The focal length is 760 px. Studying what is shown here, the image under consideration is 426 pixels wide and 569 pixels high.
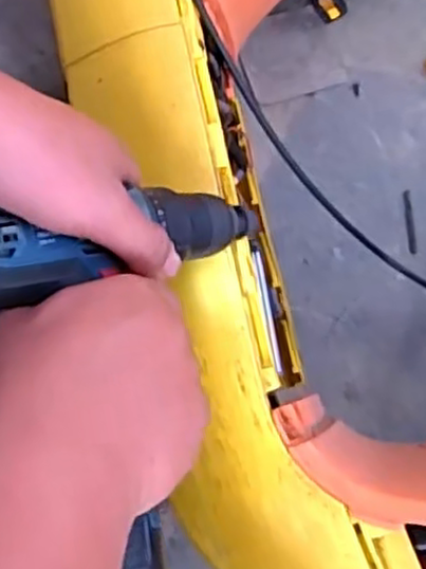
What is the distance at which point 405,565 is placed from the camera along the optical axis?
42.6 centimetres

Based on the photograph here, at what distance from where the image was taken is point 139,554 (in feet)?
1.01

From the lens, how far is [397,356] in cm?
71.5

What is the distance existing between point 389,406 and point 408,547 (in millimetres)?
281

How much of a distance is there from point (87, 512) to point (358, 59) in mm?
633

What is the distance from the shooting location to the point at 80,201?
12.45 inches

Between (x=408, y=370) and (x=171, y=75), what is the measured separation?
378 millimetres

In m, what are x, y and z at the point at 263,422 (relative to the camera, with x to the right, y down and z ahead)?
(0.028, 0.076, 0.431)

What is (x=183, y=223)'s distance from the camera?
39.0 cm

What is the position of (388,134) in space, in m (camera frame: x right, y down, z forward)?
(0.174, -0.150, 0.757)

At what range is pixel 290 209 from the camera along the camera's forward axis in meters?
0.74

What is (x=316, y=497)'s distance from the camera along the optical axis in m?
0.42

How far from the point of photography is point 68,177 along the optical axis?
0.31 meters

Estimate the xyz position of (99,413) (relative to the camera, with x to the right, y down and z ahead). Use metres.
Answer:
(-0.040, 0.045, 0.269)

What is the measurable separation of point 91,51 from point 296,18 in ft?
1.14

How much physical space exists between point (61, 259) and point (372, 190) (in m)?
0.47

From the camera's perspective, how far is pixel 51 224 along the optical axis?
1.066 ft

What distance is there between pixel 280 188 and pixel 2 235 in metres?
0.45
